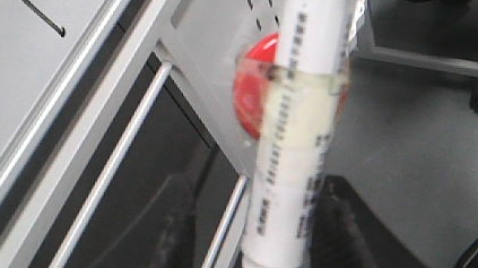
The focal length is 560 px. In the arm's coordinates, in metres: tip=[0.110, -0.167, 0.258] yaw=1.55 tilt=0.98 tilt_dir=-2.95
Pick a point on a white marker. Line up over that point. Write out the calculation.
White marker: at (303, 96)
Going straight down, the gripper lands at: (253, 214)
Error right in the image ≈ 0.016 m
Error up in the image ≈ 0.011 m
Image right, in the arm's axes = (cos(yaw), sin(yaw)) = (cos(1.55), sin(1.55)) = (0.021, 1.000)
Image up, in the arm's axes = (-sin(yaw), cos(yaw)) = (-1.000, 0.021)
Move = error right * image right + error up * image up = 0.016 * (0.021, 1.000) + 0.011 * (-1.000, 0.021) = (-0.011, 0.016) m
New position = tip + move = (0.110, -0.167) + (-0.011, 0.016) = (0.099, -0.151) m
Distance to move = sqrt((-0.011)^2 + 0.016^2) = 0.019 m
Lined up before moving (within 0.02 m)? 0.019 < 0.02, so yes
